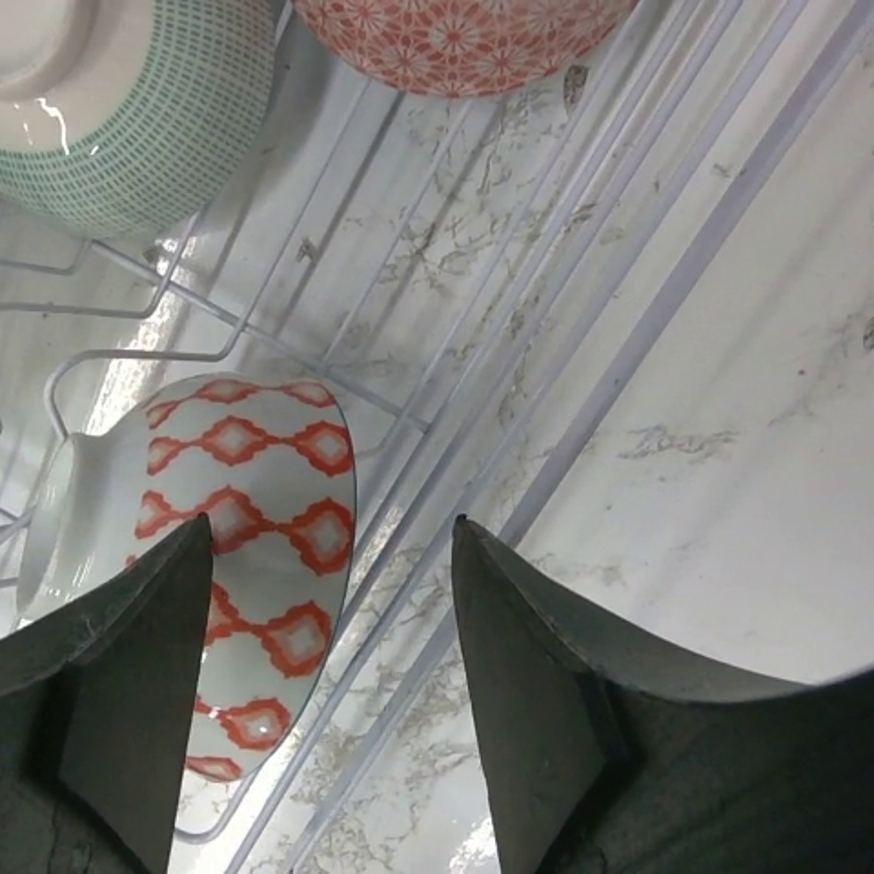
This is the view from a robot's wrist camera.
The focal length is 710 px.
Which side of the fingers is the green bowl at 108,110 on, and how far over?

5.6 cm to the left

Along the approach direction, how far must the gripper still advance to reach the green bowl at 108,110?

10.0 cm

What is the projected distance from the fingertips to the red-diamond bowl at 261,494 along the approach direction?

1.4 cm

